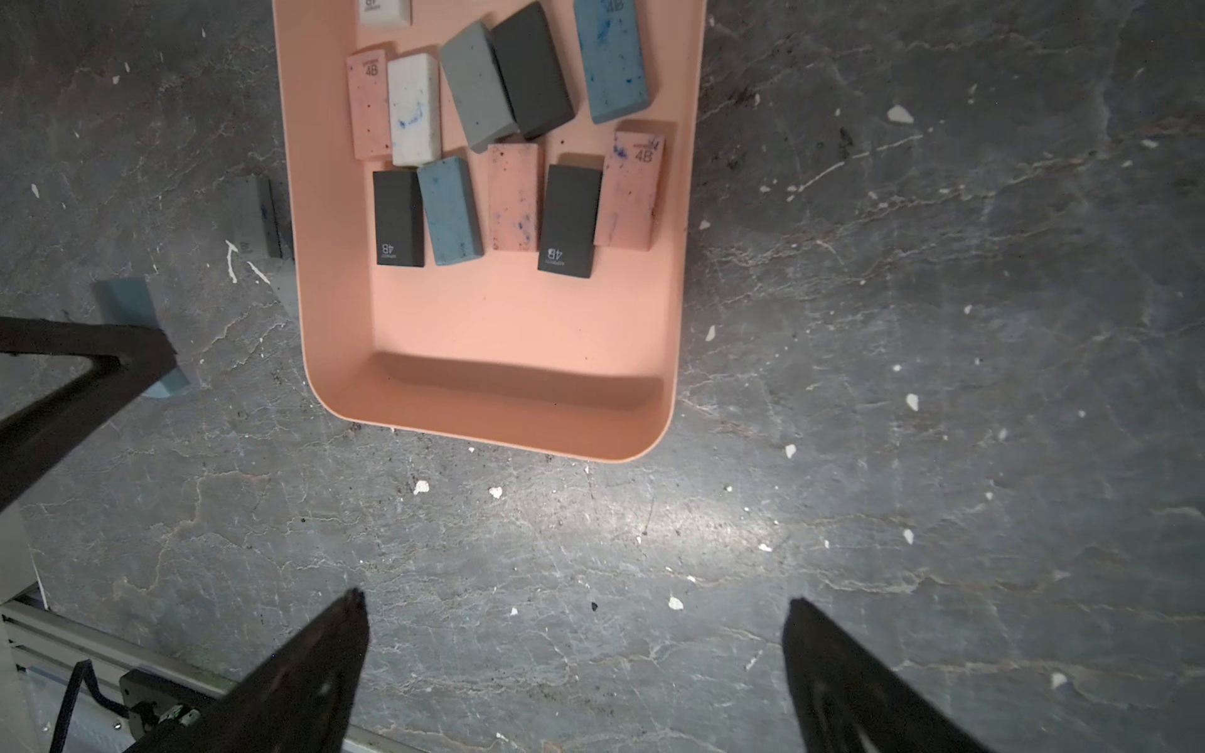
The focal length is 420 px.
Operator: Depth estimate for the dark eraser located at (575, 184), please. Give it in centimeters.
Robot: around 19.2 cm
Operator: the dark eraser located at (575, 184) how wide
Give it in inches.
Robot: around 1.0 in
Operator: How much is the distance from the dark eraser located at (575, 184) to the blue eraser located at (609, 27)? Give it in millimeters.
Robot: around 59 mm
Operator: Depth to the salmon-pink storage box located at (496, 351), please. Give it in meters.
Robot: around 0.230 m
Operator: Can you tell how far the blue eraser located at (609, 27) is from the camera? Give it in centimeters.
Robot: around 17.7 cm
